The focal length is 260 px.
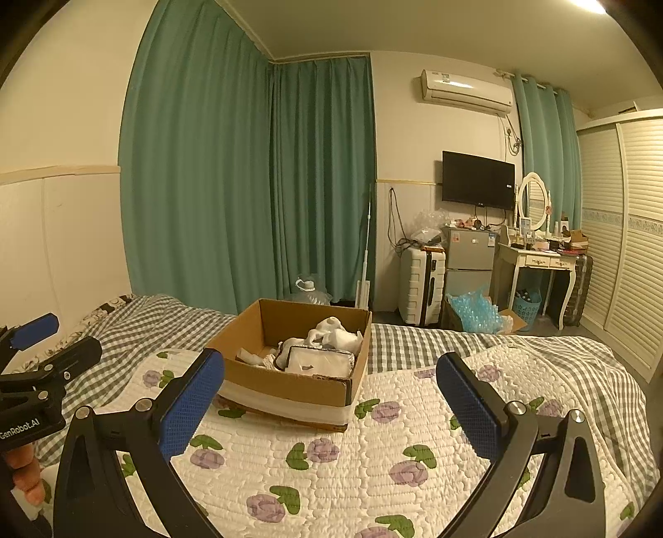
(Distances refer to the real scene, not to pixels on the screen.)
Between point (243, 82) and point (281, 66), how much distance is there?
2.484 feet

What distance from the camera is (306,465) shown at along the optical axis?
265mm

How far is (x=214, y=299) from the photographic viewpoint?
1385 millimetres

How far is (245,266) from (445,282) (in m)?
1.45

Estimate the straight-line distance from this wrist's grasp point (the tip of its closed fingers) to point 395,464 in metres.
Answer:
0.25

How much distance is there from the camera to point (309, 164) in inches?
82.00

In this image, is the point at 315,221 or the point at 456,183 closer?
the point at 456,183

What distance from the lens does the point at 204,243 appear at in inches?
49.98

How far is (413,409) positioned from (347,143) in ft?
7.02

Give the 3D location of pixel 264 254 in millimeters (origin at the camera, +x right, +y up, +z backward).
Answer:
(-549, 191, -2065)

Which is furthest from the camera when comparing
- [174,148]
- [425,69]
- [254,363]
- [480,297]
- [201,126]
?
[425,69]

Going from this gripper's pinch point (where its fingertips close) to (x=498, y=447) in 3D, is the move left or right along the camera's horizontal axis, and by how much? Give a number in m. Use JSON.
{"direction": "right", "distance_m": 0.049}

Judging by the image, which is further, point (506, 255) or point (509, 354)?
point (506, 255)

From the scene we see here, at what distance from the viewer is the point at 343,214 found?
218.5 cm

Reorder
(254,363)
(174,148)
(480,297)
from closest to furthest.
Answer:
1. (254,363)
2. (174,148)
3. (480,297)

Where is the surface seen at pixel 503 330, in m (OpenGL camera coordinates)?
(1.078, -0.330, -1.312)

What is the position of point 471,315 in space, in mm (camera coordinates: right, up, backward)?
(859, -231, -1382)

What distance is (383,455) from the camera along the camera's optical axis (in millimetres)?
271

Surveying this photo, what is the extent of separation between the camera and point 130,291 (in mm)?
717

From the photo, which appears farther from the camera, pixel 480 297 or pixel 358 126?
pixel 358 126

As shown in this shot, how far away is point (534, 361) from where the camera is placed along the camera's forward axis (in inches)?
14.28

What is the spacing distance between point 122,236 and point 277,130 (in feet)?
5.76

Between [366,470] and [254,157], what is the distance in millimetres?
1993

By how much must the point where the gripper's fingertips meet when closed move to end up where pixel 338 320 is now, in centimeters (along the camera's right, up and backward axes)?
(1.1, -3.3, -28.2)

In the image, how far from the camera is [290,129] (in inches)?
78.81

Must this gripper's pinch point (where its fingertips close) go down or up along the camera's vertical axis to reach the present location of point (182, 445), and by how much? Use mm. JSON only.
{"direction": "down", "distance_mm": 21}

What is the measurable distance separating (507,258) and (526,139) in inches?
46.96
